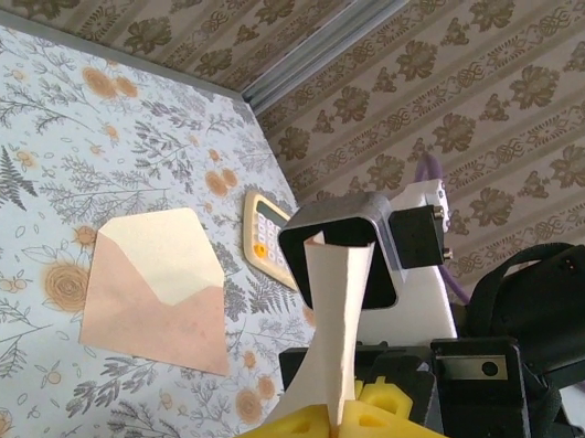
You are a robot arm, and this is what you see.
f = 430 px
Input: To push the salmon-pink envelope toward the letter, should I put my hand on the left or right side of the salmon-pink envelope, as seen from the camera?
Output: left
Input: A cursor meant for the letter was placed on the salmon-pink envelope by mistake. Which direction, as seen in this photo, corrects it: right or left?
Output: right
